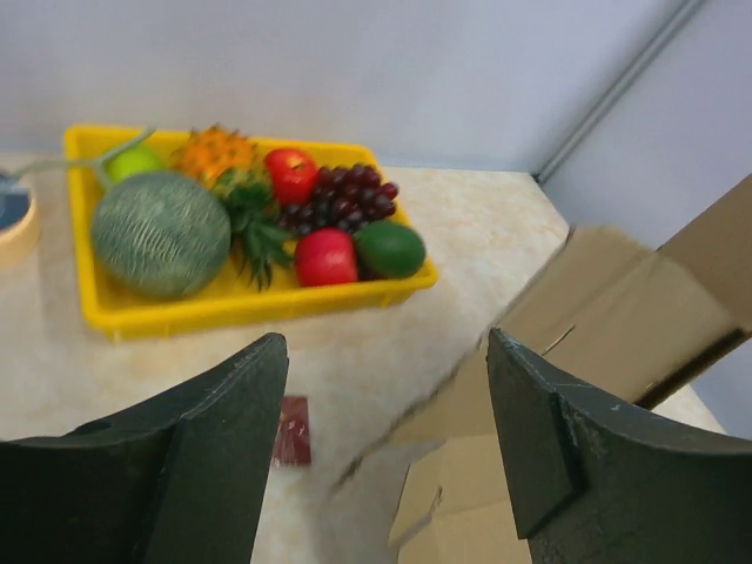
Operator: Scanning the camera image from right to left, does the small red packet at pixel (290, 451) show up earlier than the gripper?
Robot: no
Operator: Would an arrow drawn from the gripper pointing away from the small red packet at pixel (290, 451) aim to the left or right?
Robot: right
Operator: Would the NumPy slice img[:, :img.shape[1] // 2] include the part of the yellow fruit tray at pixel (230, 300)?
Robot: yes
